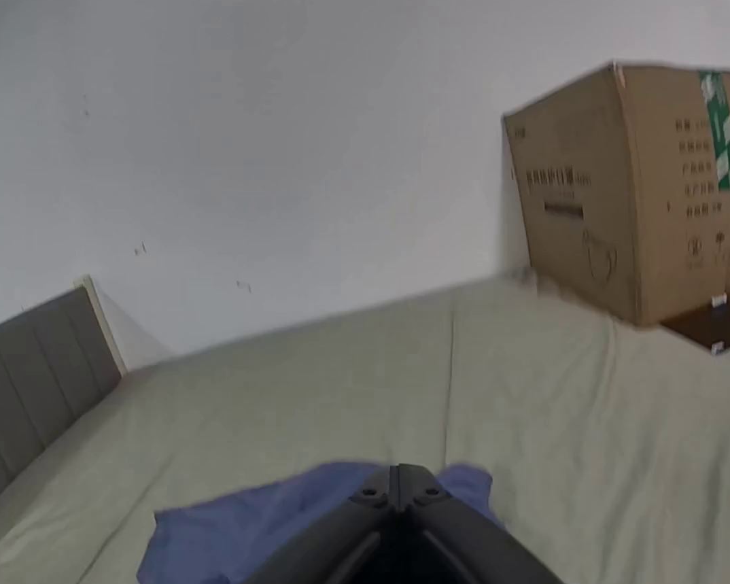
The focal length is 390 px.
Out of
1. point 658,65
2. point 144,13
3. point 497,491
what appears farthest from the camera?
point 144,13

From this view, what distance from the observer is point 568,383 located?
1.742ft

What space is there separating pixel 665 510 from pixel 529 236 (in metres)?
0.99

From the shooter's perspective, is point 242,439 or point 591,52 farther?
point 591,52

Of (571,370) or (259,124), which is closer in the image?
(571,370)

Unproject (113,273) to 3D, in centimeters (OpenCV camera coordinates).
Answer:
(-90.4, -7.5, 120.4)

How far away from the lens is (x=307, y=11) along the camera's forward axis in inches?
38.99

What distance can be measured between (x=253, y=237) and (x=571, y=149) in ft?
3.04

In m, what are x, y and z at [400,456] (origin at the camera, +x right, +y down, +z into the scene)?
(0.046, 0.221, 0.486)

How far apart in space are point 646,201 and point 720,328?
28.2 centimetres

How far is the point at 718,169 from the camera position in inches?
20.44

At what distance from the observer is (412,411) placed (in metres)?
0.58

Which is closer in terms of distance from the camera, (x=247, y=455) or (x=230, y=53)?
(x=247, y=455)

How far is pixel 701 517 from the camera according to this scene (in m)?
0.23

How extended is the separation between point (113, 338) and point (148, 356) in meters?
0.16

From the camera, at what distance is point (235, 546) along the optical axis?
0.38 m

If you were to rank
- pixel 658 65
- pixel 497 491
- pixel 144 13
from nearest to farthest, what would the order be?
pixel 497 491
pixel 658 65
pixel 144 13

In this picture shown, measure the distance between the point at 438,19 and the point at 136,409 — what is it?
141.1cm

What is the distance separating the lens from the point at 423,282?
3.971 feet

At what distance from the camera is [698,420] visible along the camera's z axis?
35.0 centimetres

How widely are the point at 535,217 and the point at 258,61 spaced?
964 mm

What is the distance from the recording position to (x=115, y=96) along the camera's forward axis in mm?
1048

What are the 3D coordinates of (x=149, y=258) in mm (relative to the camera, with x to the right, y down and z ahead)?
(-734, -121, 1192)
